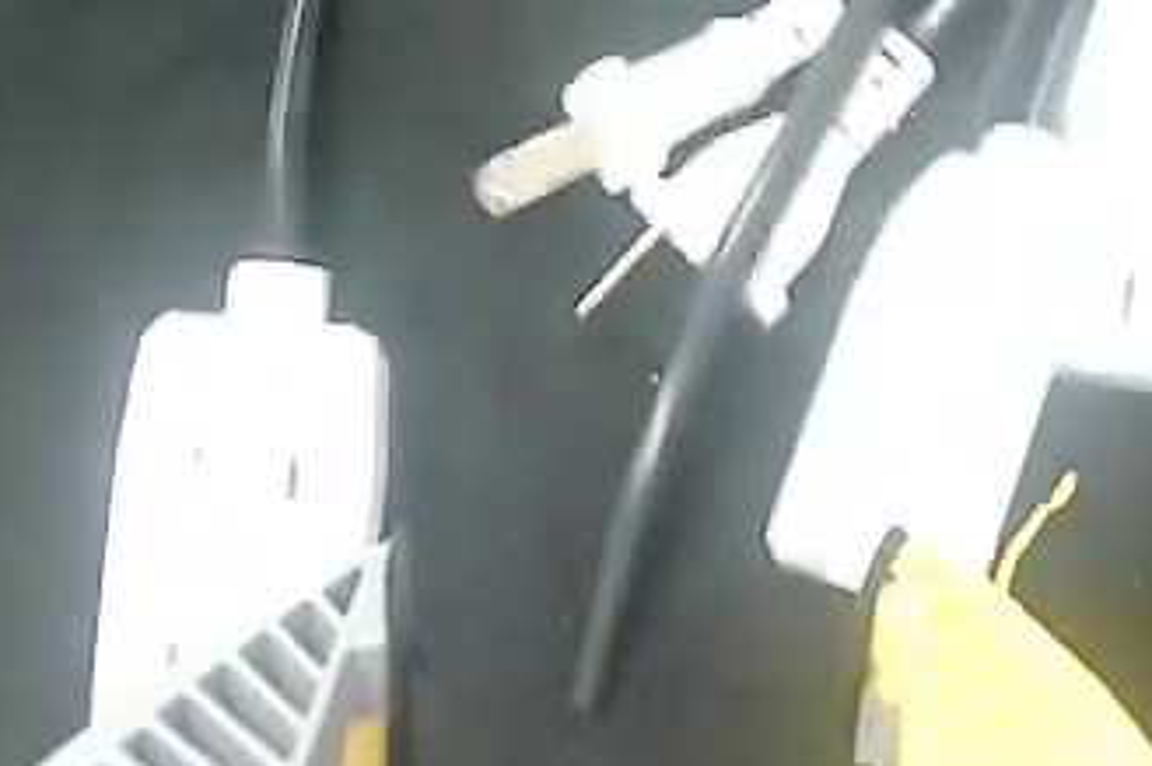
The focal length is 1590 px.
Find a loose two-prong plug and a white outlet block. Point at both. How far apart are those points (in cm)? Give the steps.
Loose two-prong plug: at (691, 117), depth ≈ 20.0 cm
White outlet block: at (239, 463), depth ≈ 19.2 cm
Difference across the image ≈ 7.0 cm
Depth difference = 20.0 - 19.2 = 0.8 cm
Straight-line distance = sqrt(difference across the image^2 + depth difference^2) = sqrt(7.0^2 + 0.8^2) = 7.0 cm
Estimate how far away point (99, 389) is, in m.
0.206
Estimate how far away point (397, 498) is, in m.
0.204
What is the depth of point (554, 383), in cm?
20.4
